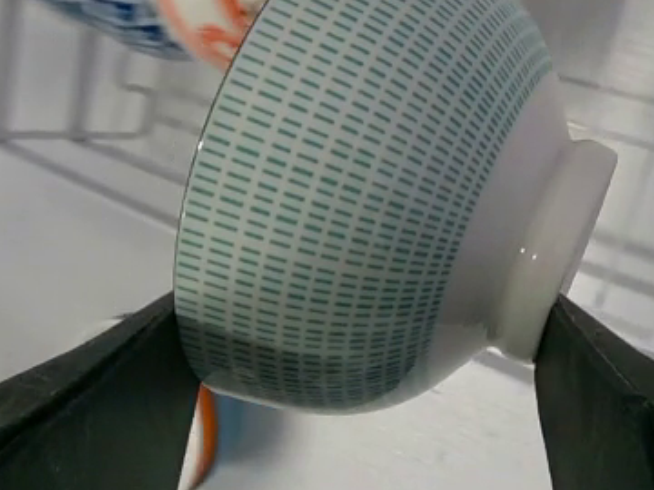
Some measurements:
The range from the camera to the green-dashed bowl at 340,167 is four inches.
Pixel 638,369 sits four inches from the camera.
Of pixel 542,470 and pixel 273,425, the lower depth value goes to pixel 542,470.
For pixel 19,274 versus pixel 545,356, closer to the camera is pixel 545,356.
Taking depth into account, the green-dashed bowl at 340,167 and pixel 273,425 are fifteen inches apart.
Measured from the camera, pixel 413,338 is five inches away.
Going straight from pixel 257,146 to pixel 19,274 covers twenty inches.
